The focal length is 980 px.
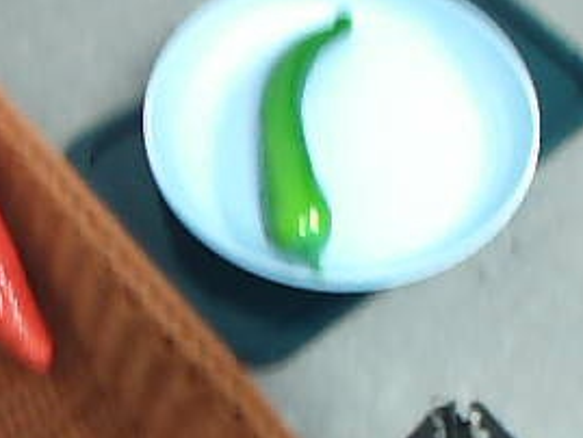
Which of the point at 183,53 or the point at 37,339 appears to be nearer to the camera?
the point at 37,339

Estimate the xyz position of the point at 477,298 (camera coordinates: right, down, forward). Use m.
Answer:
(0.090, 0.039, 0.474)

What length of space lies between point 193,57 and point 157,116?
0.145 feet

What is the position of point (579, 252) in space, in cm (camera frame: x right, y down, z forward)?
(14.6, 1.7, 48.7)

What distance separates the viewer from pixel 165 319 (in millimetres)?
409

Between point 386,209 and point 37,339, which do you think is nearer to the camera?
point 37,339

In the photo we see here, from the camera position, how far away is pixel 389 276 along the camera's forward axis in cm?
46.4

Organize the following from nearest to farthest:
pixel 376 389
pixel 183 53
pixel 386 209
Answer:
pixel 376 389
pixel 386 209
pixel 183 53

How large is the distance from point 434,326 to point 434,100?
13.6 centimetres

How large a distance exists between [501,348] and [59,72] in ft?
0.91

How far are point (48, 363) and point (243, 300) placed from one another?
3.48 inches

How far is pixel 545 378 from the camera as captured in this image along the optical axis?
45.2cm

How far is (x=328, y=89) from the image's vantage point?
1.778 feet

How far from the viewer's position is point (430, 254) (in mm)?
475

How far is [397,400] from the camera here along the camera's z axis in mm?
449

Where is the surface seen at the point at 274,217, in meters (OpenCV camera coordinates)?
(-0.008, 0.000, 0.481)

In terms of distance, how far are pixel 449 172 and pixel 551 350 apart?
0.361 feet

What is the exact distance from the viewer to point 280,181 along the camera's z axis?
1.595ft

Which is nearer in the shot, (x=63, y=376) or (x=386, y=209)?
(x=63, y=376)

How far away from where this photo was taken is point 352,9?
0.56 meters

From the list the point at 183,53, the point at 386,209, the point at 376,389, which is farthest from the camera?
the point at 183,53

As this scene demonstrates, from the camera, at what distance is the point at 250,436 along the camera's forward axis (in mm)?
385

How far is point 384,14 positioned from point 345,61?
3.8 centimetres
